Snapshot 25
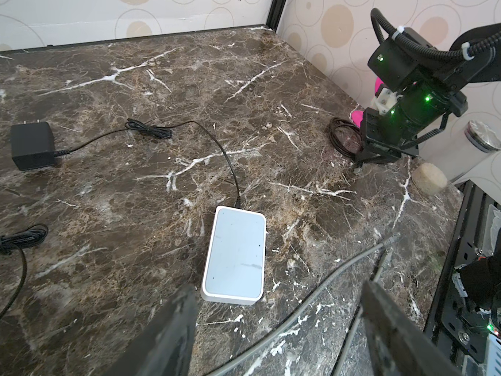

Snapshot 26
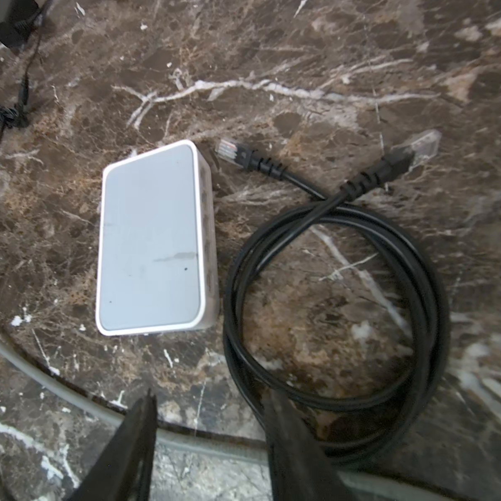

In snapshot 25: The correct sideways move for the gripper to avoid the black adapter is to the right.
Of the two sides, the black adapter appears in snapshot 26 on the left.
